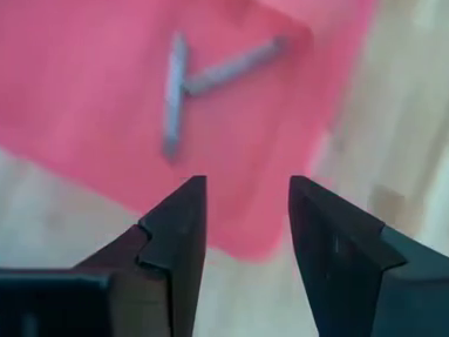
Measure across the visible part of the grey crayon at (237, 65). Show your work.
True span ≈ 8.7 cm
Edges: (185, 91), (287, 42)
Span in the image = sqrt((287 - 185)^2 + (91 - 42)^2) = 113 px
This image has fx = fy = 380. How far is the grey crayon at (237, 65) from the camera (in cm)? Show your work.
Depth = focal length * true span / span in the image = 380 * 8.7 / 113 = 29.3 cm
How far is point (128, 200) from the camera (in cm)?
25.2
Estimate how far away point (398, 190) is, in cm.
27.8
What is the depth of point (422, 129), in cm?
29.0
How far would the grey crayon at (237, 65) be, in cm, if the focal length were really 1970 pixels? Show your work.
Depth = focal length * true span / span in the image = 1970 * 8.7 / 113 = 151.7 cm
